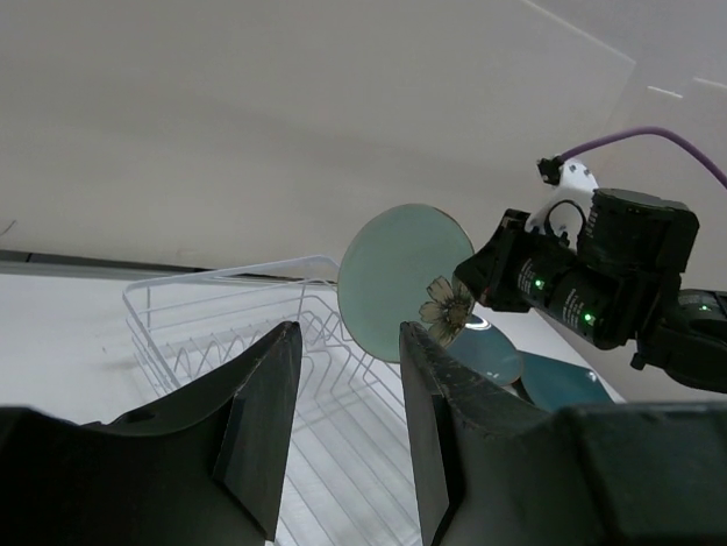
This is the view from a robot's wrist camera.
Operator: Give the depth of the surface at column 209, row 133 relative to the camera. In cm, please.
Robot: 65.8 centimeters
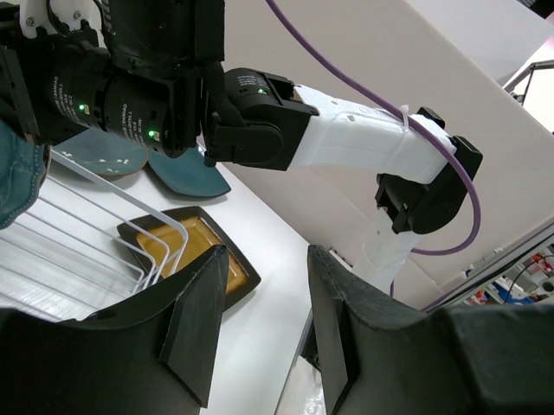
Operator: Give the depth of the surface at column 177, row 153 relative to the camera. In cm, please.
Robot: 25.6 centimeters
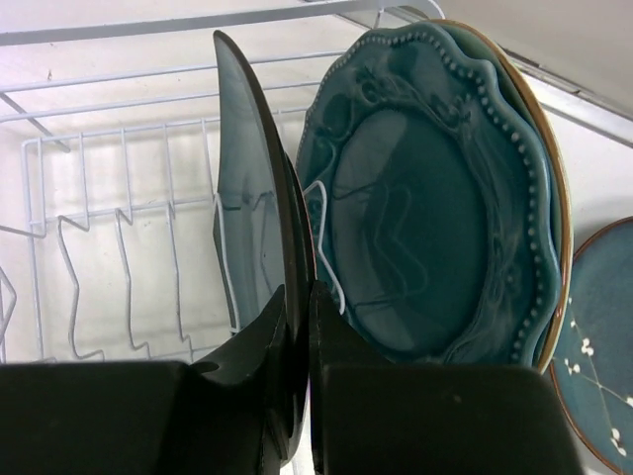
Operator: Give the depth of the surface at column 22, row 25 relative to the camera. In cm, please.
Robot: 31.6 centimeters
